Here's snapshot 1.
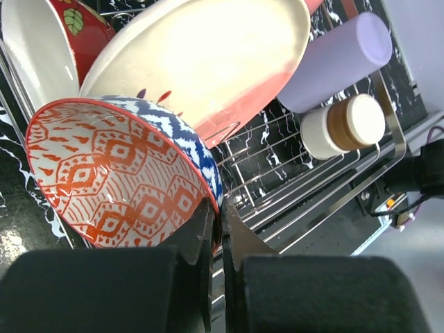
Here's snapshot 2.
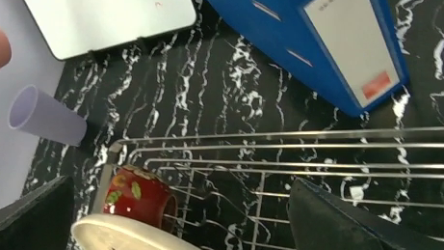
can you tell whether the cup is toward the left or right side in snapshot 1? right
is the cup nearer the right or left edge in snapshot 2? left
